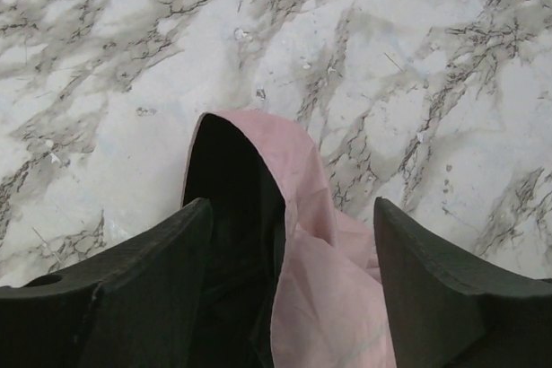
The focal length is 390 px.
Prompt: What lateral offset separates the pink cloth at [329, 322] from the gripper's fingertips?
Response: 1.5 centimetres to the right to line up with the pink cloth.

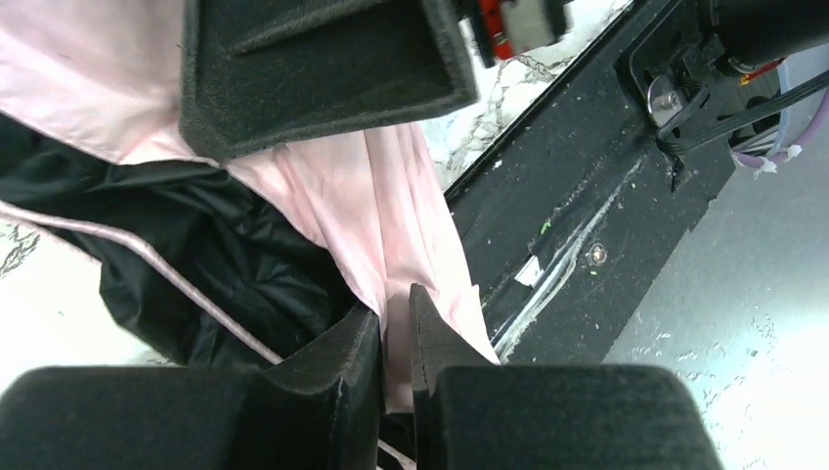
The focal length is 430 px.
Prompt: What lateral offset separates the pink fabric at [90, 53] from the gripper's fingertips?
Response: 8.5 centimetres to the left to line up with the pink fabric at [90, 53].

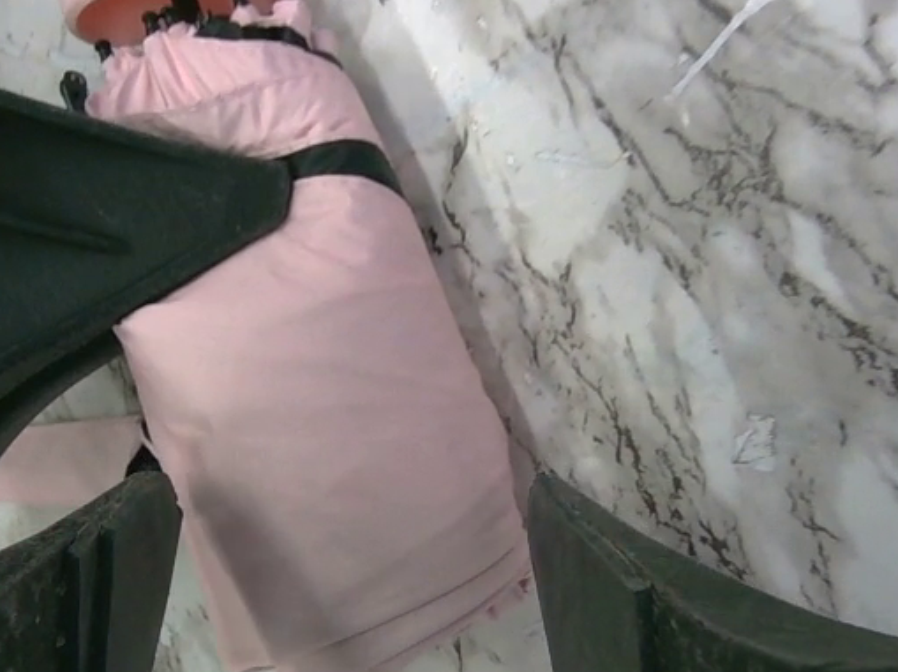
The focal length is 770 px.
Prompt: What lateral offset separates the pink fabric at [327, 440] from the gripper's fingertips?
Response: 0.5 centimetres to the left to line up with the pink fabric at [327, 440].

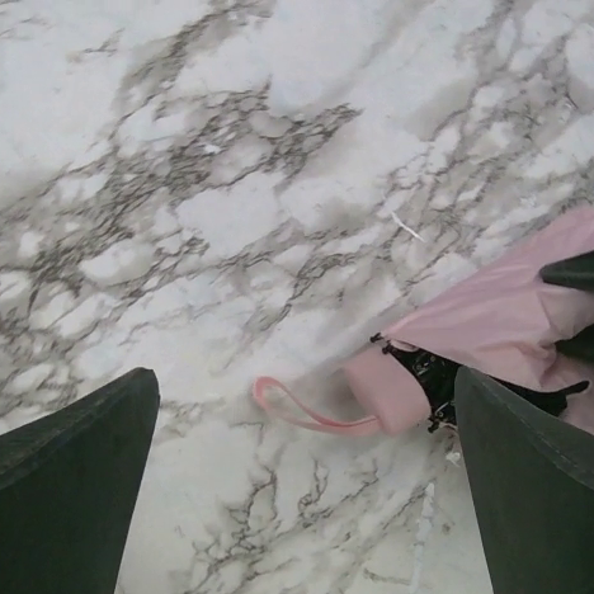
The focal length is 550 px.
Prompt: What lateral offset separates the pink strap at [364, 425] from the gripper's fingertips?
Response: 2.4 centimetres to the right to line up with the pink strap.

